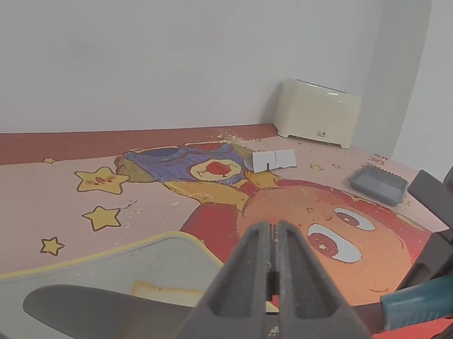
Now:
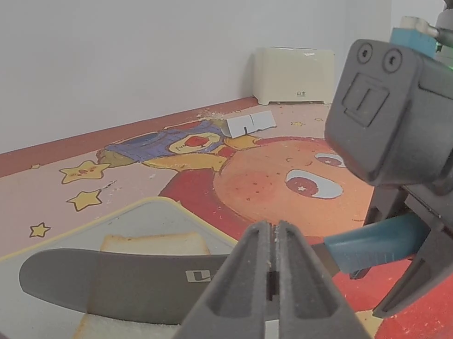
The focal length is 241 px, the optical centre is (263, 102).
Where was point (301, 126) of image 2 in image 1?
[320, 170]
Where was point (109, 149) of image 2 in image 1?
[128, 158]
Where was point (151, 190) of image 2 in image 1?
[173, 221]
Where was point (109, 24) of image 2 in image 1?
[153, 26]
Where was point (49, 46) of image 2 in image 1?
[87, 35]
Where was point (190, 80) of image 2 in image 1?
[218, 97]
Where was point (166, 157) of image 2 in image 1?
[187, 181]
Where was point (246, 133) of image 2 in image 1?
[267, 169]
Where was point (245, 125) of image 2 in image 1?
[268, 161]
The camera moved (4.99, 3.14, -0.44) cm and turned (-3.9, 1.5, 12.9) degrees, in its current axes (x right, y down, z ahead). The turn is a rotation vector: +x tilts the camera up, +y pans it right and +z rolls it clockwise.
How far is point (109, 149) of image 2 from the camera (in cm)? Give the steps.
Match in image 1: (128, 158)
Lens distortion: too large to triangulate
Depth by eye ~ 32.8 cm
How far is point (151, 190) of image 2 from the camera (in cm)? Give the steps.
Match in image 1: (173, 221)
Lens distortion: too large to triangulate
Depth by eye ~ 23.8 cm
